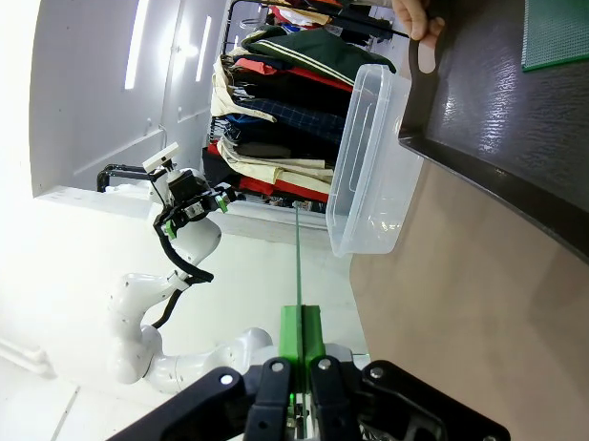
Measured from the camera, the point at [154, 127] is 3.8 m away.
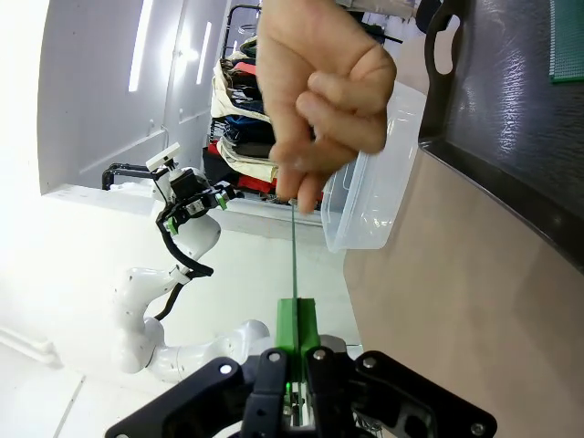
Measured from the camera, the point at [80, 73] is 1.9 m away.
